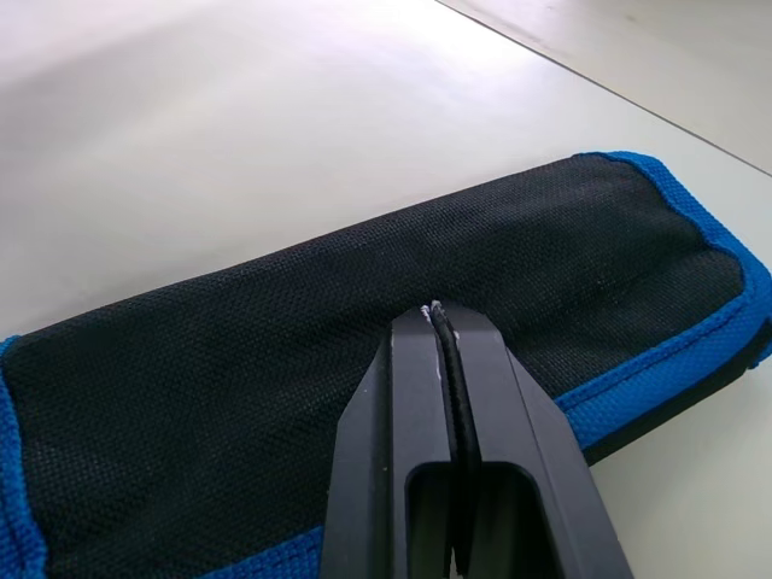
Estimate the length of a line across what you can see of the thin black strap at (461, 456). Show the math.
True size ≈ 3.3 cm
Opposite edges: (449, 322), (470, 554)
Size in the image = √((470 - 449)² + (554 - 322)²) = 233 px
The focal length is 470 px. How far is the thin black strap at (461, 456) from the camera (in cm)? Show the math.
Distance from the camera = focal length · true size / size in the image = 470 · 3.3 / 233 = 6.7 cm
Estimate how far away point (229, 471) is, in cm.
8.3
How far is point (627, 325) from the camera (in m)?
0.101
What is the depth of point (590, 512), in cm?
5.1
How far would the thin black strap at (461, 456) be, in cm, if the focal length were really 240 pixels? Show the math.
Distance from the camera = focal length · true size / size in the image = 240 · 3.3 / 233 = 3.4 cm
